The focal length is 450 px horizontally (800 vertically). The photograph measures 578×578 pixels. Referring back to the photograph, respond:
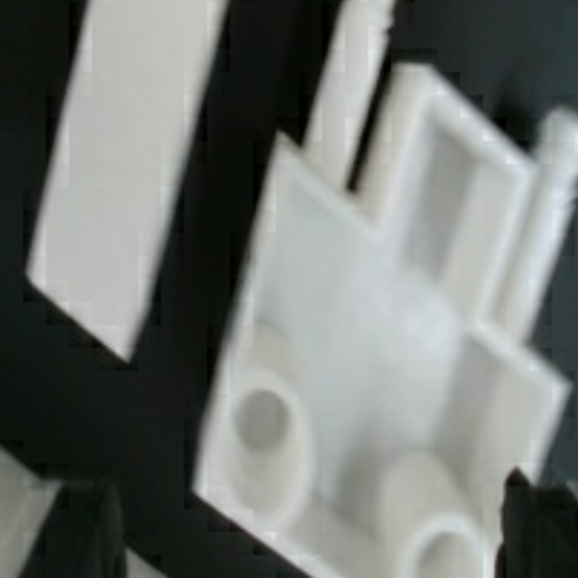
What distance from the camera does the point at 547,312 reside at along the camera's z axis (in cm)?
17.7

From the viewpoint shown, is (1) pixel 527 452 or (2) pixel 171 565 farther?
(2) pixel 171 565

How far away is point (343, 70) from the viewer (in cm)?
14.9

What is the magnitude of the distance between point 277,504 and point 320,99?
0.08m

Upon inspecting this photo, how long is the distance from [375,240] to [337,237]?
24 mm

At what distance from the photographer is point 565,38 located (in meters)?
0.16

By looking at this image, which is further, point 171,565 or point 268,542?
point 171,565

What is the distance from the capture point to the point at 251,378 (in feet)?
0.48

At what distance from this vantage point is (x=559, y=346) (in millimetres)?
180

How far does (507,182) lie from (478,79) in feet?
0.09

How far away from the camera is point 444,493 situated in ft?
0.53

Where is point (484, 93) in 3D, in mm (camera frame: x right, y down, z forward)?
(70, -39, 163)

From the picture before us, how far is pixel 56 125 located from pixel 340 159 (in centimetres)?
9.8

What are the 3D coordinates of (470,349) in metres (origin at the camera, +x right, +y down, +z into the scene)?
(0.069, 0.013, 0.175)

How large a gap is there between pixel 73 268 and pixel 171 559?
3.24 inches

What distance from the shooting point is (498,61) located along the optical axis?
0.530 feet

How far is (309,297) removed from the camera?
0.17 meters

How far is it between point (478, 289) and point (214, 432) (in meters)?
0.09

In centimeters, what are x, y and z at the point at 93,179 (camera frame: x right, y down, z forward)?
(-5.7, -1.8, 13.2)

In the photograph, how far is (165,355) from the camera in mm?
170

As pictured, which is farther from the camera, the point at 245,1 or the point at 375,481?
the point at 375,481
